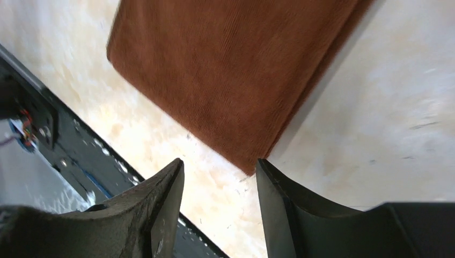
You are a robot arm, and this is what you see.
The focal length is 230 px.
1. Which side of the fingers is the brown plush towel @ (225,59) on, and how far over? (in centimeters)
0.2 centimetres right.
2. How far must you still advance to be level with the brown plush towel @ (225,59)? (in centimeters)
6.3 centimetres.
